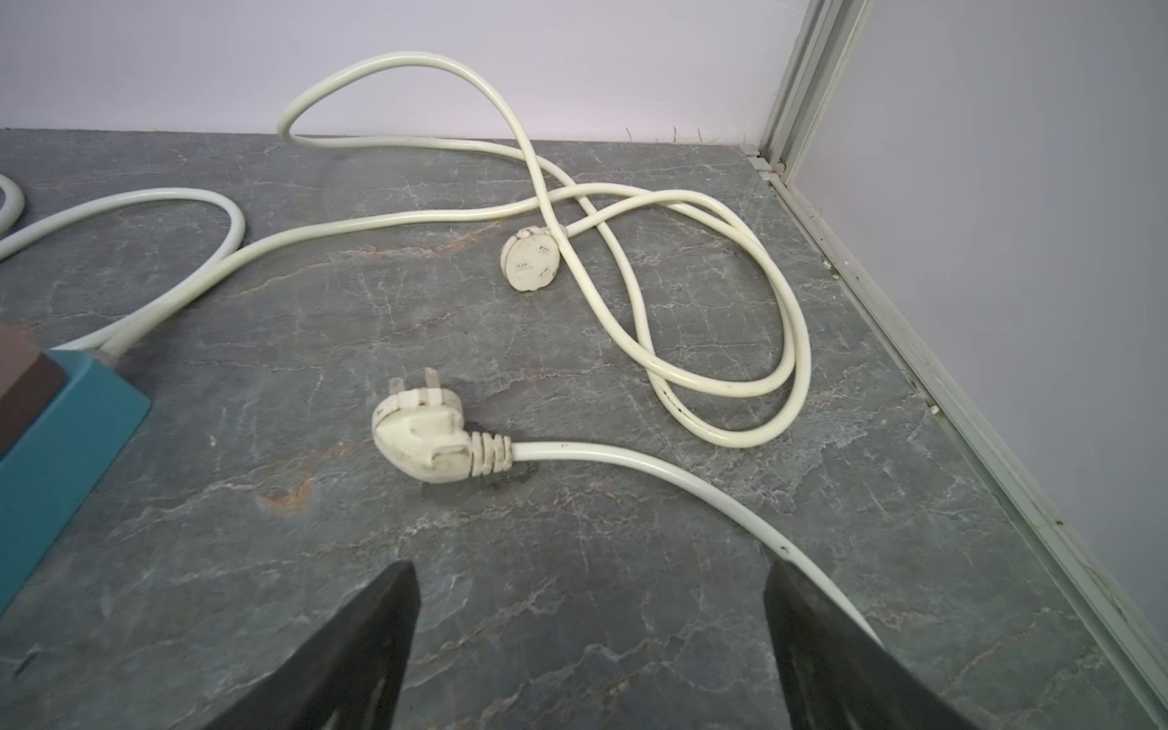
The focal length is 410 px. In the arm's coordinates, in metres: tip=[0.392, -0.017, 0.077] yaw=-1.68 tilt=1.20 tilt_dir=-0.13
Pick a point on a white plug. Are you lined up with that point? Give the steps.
White plug: pixel (423, 439)
Spot straight below the gripper: (576, 641)
Offset right in the image ≈ -0.061 m
Offset up in the image ≈ 0.057 m
Image right, in the arm's axes = (cos(yaw), sin(yaw)) = (cos(-1.68), sin(-1.68)) = (-0.109, -0.994)
Image up, in the arm's axes = (-sin(yaw), cos(yaw)) = (0.994, -0.109)
Move = offset right × image right + offset up × image up = -0.061 × (-0.109, -0.994) + 0.057 × (0.994, -0.109) = (0.063, 0.054) m
Goal = tip + move = (0.392, -0.017) + (0.063, 0.054) = (0.455, 0.037) m
Length of the move = √(0.063² + 0.054²) = 0.083 m
Lined up (within 0.02 m)? 0.083 ≥ 0.02, so no
